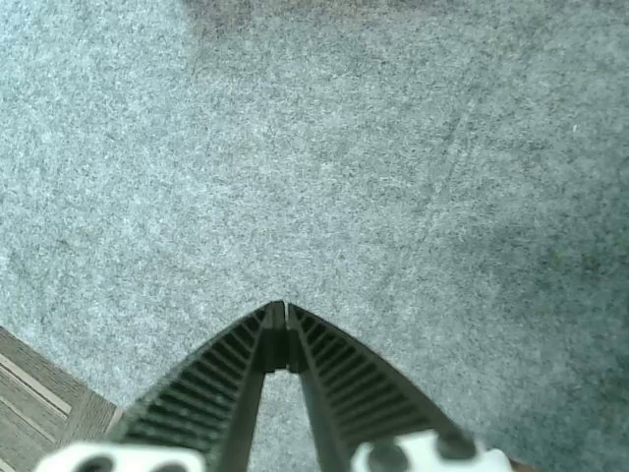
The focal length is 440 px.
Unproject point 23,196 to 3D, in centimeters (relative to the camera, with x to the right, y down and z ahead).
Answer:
(-21.3, -3.0, 32.7)

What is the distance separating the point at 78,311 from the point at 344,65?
239 mm

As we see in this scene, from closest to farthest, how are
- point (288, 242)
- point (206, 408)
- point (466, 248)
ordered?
point (206, 408), point (466, 248), point (288, 242)

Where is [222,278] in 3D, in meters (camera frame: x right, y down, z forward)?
(-0.056, 0.026, 0.276)

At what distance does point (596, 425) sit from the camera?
0.213 metres

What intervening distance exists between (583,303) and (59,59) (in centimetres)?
37.6

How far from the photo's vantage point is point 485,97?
0.790 feet

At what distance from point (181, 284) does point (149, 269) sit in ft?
0.084

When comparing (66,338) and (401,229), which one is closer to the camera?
(401,229)

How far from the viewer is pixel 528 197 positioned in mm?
231

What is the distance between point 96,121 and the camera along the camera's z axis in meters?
0.314

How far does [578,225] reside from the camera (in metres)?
0.223

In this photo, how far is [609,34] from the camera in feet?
0.741

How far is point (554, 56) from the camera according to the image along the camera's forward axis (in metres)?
0.232

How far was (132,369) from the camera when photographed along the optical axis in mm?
289

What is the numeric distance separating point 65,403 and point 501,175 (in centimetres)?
118.3

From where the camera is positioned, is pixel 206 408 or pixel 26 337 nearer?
pixel 206 408

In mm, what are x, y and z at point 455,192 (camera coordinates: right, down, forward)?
(77, -24, 241)

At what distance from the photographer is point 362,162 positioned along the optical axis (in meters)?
0.257

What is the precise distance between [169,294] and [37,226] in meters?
0.120

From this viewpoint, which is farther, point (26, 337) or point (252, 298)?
point (26, 337)

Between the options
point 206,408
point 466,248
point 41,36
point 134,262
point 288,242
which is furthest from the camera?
point 41,36
